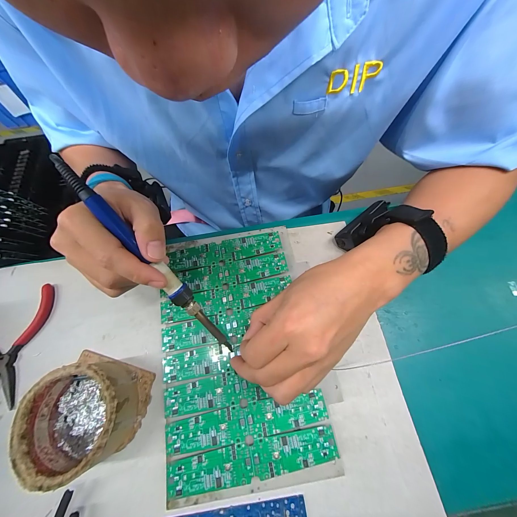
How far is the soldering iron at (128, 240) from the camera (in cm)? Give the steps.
Edge pixels: (50, 156), (232, 350)
Physical span across the line of sight ≈ 23.2 cm
Span in the image = √((232 - 50)² + (350 - 156)²) = 266 px
Focal length ≈ 220 px
Distance from the camera = focal length × physical span / span in the image = 220 × 23.2 / 266 = 19.2 cm
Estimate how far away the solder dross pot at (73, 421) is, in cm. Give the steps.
Edge pixels: (11, 464), (155, 374)
Physical span across the line of sight ≈ 15.2 cm
Span in the image = √((155 - 11)² + (464 - 374)²) = 170 px
Distance from the camera = focal length × physical span / span in the image = 220 × 15.2 / 170 = 19.7 cm
